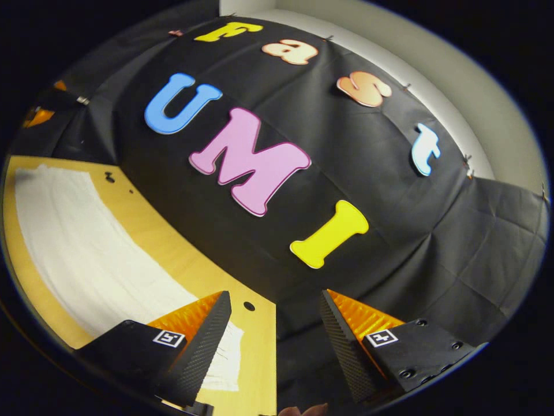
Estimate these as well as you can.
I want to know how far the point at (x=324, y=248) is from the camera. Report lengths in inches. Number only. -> 28.7
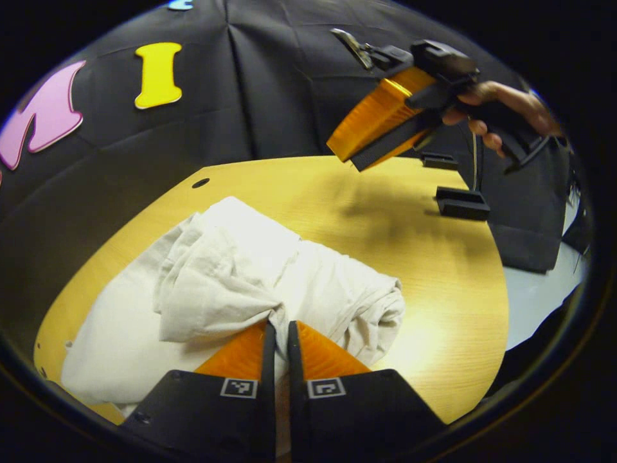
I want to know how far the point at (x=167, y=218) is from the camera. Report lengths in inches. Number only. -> 14.4
